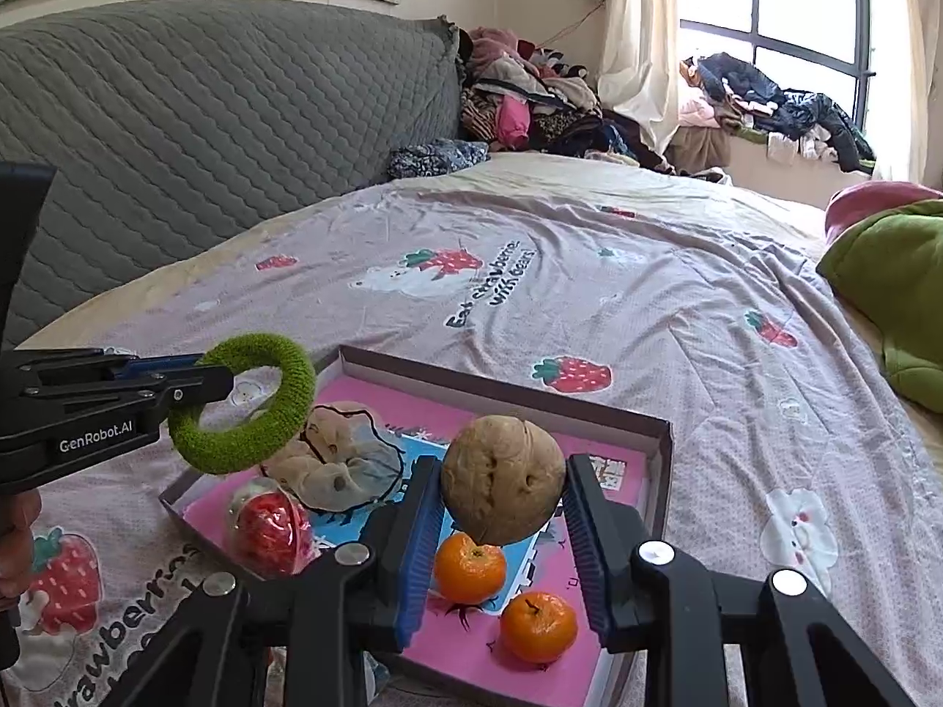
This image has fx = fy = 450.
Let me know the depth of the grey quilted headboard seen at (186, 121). 64.3 cm
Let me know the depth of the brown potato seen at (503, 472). 10.3 cm
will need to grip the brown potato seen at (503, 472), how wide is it 3.0 cm
